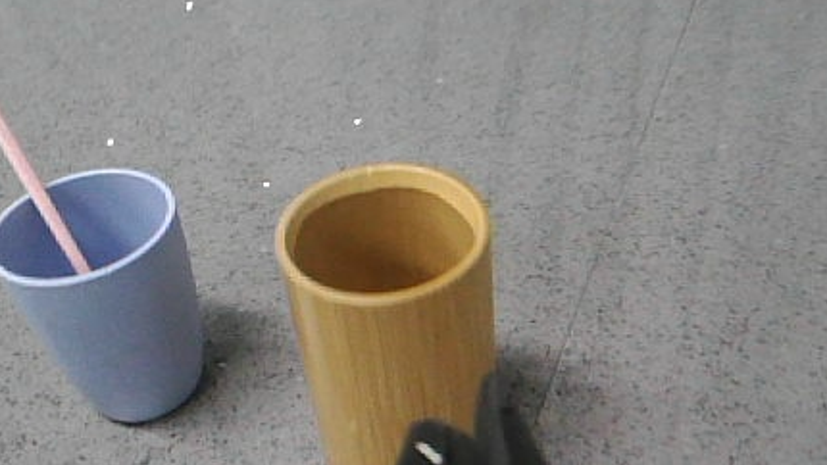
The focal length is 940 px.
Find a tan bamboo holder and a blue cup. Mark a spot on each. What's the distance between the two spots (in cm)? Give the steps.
Tan bamboo holder: at (383, 244), depth ≈ 40.2 cm
Blue cup: at (122, 325), depth ≈ 40.2 cm
Difference across the image ≈ 11.5 cm
Depth difference = 40.2 - 40.2 = 0.0 cm
Distance = √(difference across the image² + depth difference²) = √(11.5² + 0.0²) = 11.5 cm
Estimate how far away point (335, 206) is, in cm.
38.2
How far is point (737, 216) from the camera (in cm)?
54.9
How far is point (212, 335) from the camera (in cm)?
49.9
